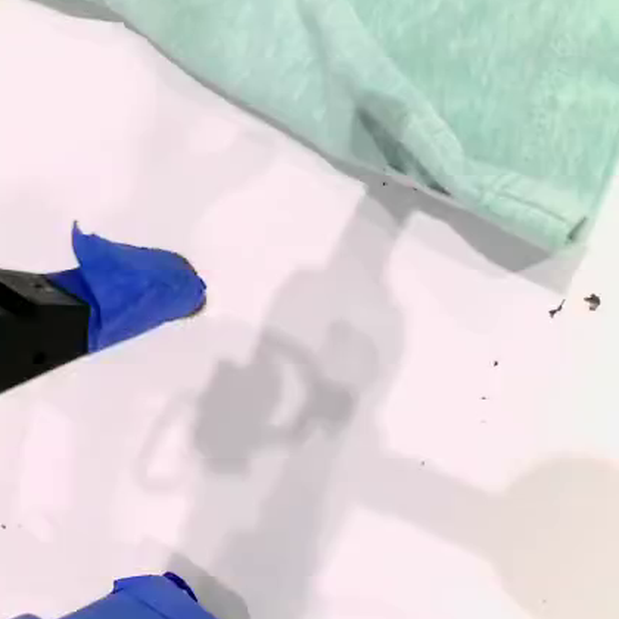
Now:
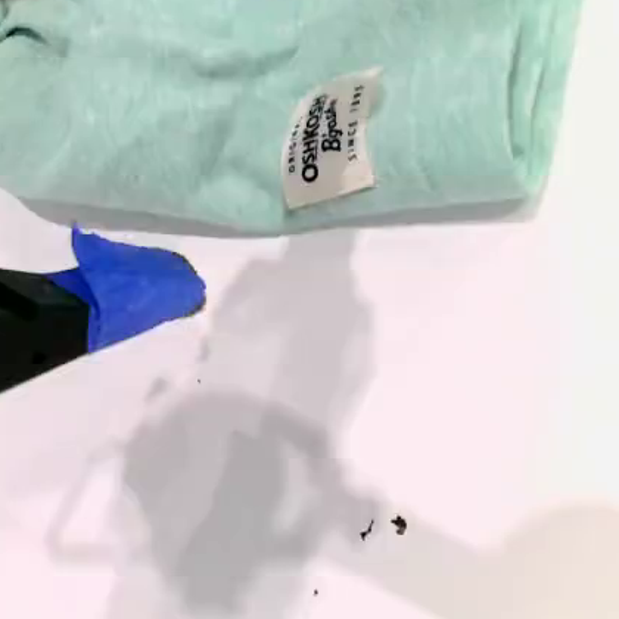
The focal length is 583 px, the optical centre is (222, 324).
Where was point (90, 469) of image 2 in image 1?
[254, 294]
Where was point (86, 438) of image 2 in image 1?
[250, 266]
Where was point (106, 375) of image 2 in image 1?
[273, 205]
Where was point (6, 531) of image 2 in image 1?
[166, 352]
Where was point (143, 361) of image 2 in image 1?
[313, 192]
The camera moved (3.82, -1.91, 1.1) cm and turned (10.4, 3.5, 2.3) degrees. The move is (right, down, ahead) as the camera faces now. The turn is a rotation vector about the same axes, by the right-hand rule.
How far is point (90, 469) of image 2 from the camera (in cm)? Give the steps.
In image 1: (254, 294)
Lens distortion: small
With the camera's turn undone = (254, 294) rotated by (-10.4, -3.5, -2.3) degrees = (219, 400)
Parallax in x = 219 − 90 = 129 px
Pixels from centre = 219 − 222 = -3 px
Depth = (focal length × move right − pixels from centre × move ahead) ÷ parallax = (583 × 3.82 − (-3) × 1.1) ÷ 129 = (2227.06 − (-3.3)) ÷ 129 = 2230.36 ÷ 129 = 17.3 cm
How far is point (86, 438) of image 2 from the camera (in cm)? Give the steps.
In image 1: (250, 266)
Lens distortion: small
With the camera's turn undone = (250, 266) rotated by (-10.4, -3.5, -2.3) degrees = (214, 372)
Parallax in x = 214 − 86 = 128 px
Pixels from centre = 214 − 222 = -8 px
Depth = (focal length × move right − pixels from centre × move ahead) ÷ parallax = (583 × 3.82 − (-8) × 1.1) ÷ 128 = (2227.06 − (-8.8)) ÷ 128 = 2235.86 ÷ 128 = 17.5 cm
